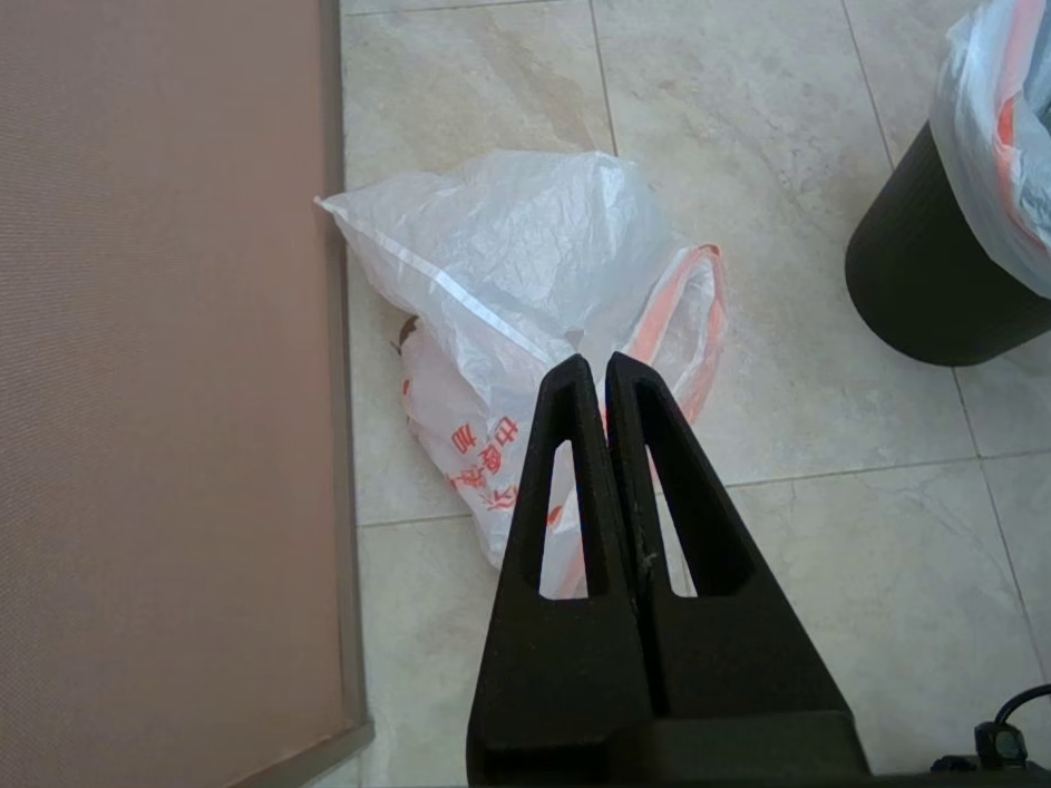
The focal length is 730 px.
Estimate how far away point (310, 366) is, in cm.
58.2
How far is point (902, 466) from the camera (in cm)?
70.2
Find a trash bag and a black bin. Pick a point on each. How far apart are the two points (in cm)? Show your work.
Trash bag: pixel (522, 249), depth ~ 57.5 cm
Black bin: pixel (947, 308), depth ~ 65.2 cm
Difference across the image ~ 38.4 cm
Depth difference = 65.2 - 57.5 = 7.7 cm
Total distance = sqrt(difference across the image**2 + depth difference**2) = sqrt(38.4**2 + 7.7**2) = 39.2 cm
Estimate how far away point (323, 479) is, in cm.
57.2
